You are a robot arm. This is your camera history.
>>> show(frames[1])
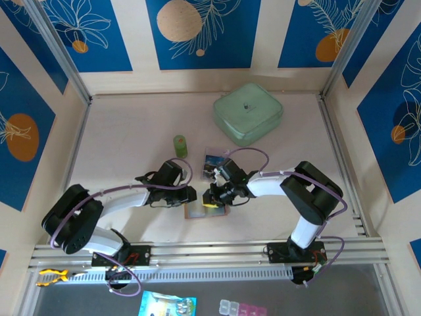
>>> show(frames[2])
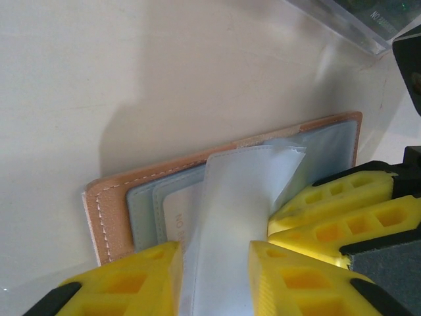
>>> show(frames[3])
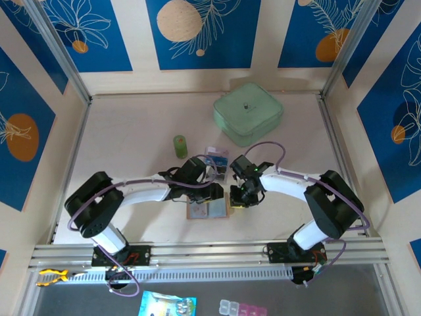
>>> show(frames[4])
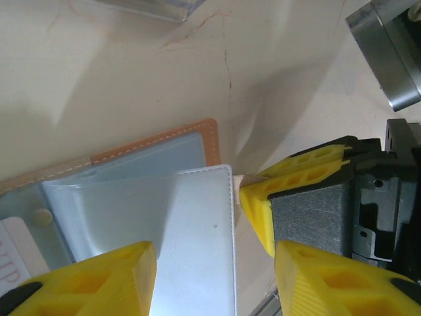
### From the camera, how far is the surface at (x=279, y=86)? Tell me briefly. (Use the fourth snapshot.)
0.169 m.

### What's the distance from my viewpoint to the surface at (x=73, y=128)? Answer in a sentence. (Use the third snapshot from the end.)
It's about 0.073 m away.

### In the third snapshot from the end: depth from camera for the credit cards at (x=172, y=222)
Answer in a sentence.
The credit cards at (x=172, y=222) sit about 0.098 m away.

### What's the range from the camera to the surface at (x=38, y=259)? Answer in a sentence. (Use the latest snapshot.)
It's about 0.086 m away.

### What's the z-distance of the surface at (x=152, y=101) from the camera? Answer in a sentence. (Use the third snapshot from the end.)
The camera is 0.084 m from the surface at (x=152, y=101).

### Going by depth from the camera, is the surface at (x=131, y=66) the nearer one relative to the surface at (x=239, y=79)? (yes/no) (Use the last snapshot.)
Yes.

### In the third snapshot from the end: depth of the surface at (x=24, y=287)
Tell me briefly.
Estimated at 0.078 m.

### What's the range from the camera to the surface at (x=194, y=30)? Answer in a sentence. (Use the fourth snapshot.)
Its depth is about 0.115 m.

